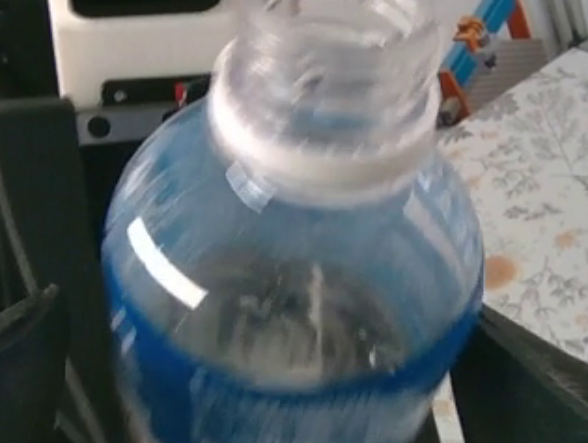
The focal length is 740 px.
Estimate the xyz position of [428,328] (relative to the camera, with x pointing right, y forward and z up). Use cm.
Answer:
(2.0, 10.9, -1.6)

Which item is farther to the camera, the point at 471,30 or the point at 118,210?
the point at 471,30

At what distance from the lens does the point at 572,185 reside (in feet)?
2.286

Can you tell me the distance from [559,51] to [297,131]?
93.4 centimetres

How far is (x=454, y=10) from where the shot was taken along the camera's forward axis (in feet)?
2.852

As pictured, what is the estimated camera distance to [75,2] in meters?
0.180

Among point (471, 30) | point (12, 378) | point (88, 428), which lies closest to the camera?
point (12, 378)

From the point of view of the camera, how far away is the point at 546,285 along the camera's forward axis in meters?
0.622

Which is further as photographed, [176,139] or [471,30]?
[471,30]

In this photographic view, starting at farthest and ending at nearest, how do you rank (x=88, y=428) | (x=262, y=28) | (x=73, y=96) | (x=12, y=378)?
(x=73, y=96) > (x=88, y=428) > (x=12, y=378) > (x=262, y=28)

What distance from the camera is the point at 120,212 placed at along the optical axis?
0.118 meters

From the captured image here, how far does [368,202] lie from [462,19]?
83.0 centimetres

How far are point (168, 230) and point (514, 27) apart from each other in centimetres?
88.1

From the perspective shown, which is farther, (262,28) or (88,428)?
(88,428)

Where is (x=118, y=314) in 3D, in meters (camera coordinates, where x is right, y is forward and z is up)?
(-0.029, 0.120, -0.015)

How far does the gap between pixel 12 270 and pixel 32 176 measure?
0.087 feet

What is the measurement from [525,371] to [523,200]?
0.633m

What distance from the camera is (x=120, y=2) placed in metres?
0.184

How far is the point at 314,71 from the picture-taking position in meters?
0.095

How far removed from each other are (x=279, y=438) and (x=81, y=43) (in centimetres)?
12.1

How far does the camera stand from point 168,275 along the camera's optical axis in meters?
0.109

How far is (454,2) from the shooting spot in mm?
864

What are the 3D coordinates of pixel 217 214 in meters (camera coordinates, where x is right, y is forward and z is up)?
(-0.011, 0.108, 0.001)
